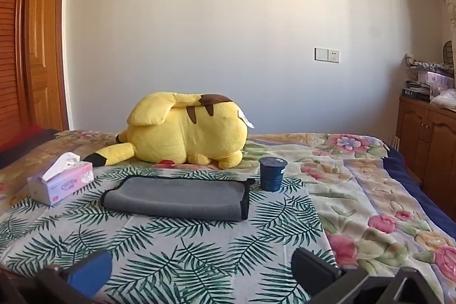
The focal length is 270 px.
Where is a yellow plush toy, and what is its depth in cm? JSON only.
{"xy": [194, 128], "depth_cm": 78.7}
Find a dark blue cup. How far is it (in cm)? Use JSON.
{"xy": [271, 165], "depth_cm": 58.0}
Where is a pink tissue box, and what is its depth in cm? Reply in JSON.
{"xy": [73, 178], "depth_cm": 58.2}
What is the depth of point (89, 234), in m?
0.437
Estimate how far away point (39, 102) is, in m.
1.549
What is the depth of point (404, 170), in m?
0.790
